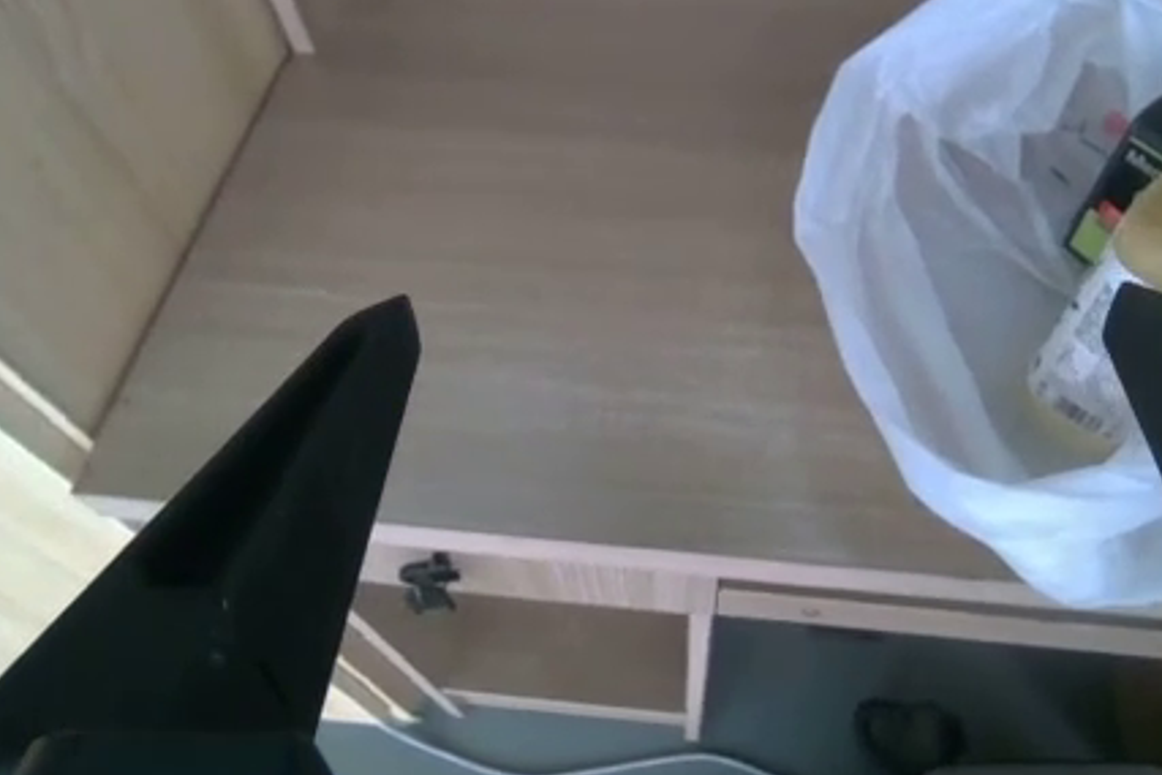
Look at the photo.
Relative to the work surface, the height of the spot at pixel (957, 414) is 1.7 centimetres.
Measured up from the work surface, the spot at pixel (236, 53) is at 4.1 centimetres.
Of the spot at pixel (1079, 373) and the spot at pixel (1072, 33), the spot at pixel (1079, 373) is lower.
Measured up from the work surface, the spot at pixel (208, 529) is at 31.7 centimetres.
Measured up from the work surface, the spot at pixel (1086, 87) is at 5.1 centimetres.
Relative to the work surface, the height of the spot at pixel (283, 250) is 0.0 centimetres.
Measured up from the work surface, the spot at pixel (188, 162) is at 3.1 centimetres.
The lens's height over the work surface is 40.1 centimetres.
